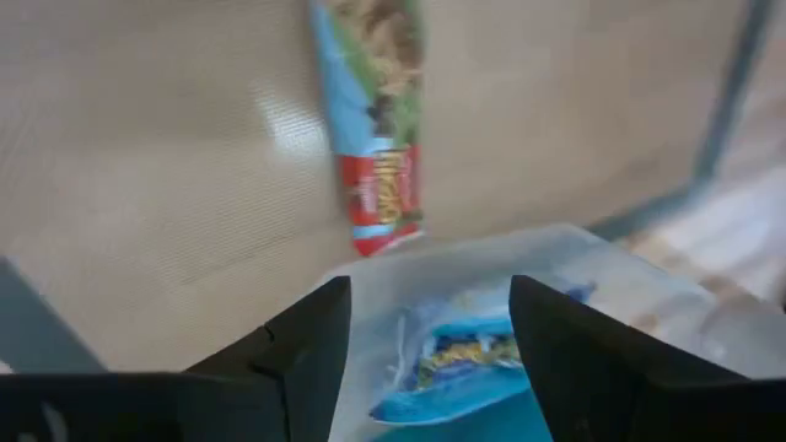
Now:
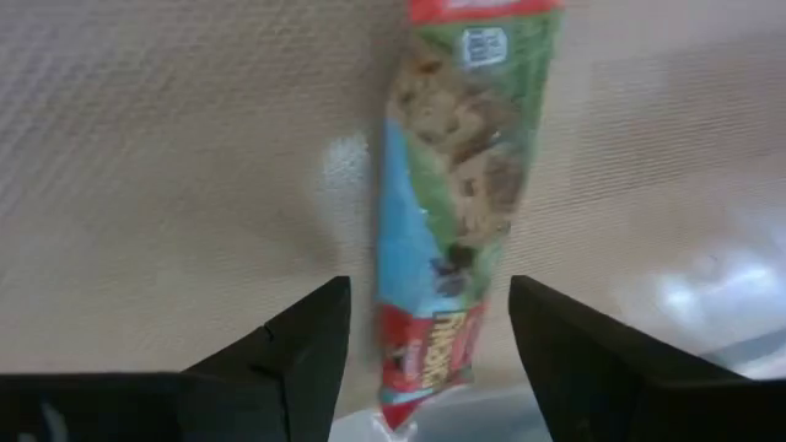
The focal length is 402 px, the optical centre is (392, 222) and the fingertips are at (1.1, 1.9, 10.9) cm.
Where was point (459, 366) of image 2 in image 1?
[410, 208]
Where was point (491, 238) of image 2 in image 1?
[407, 89]
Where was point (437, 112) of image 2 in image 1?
out of view
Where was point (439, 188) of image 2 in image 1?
[358, 51]
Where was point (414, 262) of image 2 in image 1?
[353, 112]
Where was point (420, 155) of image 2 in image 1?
[341, 27]
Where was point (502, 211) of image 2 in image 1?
[410, 67]
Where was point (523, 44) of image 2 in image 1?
out of view
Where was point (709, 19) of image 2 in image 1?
out of view
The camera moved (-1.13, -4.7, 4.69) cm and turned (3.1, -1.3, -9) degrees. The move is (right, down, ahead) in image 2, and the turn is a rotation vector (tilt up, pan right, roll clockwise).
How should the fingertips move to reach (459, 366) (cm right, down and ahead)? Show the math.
Same point in image 1: (410, 208)
Lens distortion: small
Without the rotation = (410, 208) rotated by (-3.1, 1.3, 9) degrees = (419, 233)
Disparity in y = 233 - 366 = -133 px
Pixels from centre = 233 - 222 = 11 px
Depth = (focal length * move down - pixels from centre * move ahead) / disparity = (402 * (-4.7) - 11 * 4.69) / (-133) = (-1889.4 - 51.59) / (-133) = -1940.99 / (-133) = 14.6 cm
Right of the camera = (x - centre x) * depth / focal length = (459 - 392) * 14.6 / 402 = 2.4 cm
Down from the camera = (y - centre y) * depth / focal length = (366 - 222) * 14.6 / 402 = 5.2 cm
From the fingertips = (right, down, depth) - fingertips = (2.4, 5.2, 14.6) - (1.1, 1.9, 10.9) = (1.3, 3.3, 3.7) cm
Is that point where the fingertips would close? no
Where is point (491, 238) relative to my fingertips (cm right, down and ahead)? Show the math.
Same point in image 1: (407, 89)
Lens distortion: small
Without the rotation = (407, 89) rotated by (-3.1, 1.3, 9) degrees = (434, 117)
Disparity in y = 117 - 238 = -121 px
Pixels from centre = 117 - 222 = -105 px
Depth = (focal length * move down - pixels from centre * move ahead) / disparity = (402 * (-4.7) - (-105) * 4.69) / (-121) = (-1889.4 - (-492.45)) / (-121) = -1396.95 / (-121) = 11.5 cm
Right of the camera = (x - centre x) * depth / focal length = (491 - 392) * 11.5 / 402 = 2.8 cm
Down from the camera = (y - centre y) * depth / focal length = (238 - 222) * 11.5 / 402 = 0.5 cm
From the fingertips = (right, down, depth) - fingertips = (2.8, 0.5, 11.5) - (1.1, 1.9, 10.9) = (1.7, -1.4, 0.6) cm
Is that point where the fingertips would close? maybe
